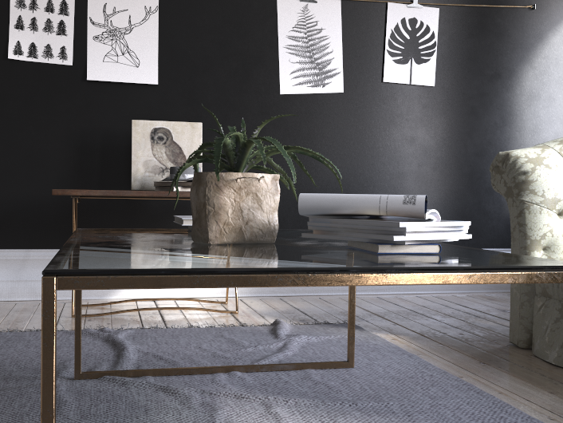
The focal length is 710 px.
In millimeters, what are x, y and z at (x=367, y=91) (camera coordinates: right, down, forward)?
(613, -859, 5071)

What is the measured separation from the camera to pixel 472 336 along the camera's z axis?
142 inches

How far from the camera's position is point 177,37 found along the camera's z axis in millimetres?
4739

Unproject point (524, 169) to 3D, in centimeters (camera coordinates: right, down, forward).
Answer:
(115, -20, 337)

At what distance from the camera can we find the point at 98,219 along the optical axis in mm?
4643

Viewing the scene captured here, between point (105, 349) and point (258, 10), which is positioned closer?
point (105, 349)

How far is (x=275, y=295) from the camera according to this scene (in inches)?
193

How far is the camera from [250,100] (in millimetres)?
4871

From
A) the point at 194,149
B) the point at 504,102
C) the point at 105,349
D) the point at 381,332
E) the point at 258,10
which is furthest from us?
the point at 504,102

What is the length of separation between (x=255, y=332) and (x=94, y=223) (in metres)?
1.62

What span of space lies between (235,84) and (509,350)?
2.57 m

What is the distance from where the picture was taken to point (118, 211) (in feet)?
15.3

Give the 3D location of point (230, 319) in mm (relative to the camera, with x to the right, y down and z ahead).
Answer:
(-285, 608, 3971)

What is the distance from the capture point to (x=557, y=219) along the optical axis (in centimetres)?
333

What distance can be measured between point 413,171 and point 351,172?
480 mm

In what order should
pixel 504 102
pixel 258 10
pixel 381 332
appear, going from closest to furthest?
pixel 381 332
pixel 258 10
pixel 504 102

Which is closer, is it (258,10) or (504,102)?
(258,10)

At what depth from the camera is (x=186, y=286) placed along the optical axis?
49.7 inches

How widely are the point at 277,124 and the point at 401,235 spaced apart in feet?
11.1

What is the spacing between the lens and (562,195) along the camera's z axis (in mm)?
3335

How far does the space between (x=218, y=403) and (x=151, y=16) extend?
10.2ft

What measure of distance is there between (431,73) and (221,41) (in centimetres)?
155

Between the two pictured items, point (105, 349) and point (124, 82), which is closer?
point (105, 349)
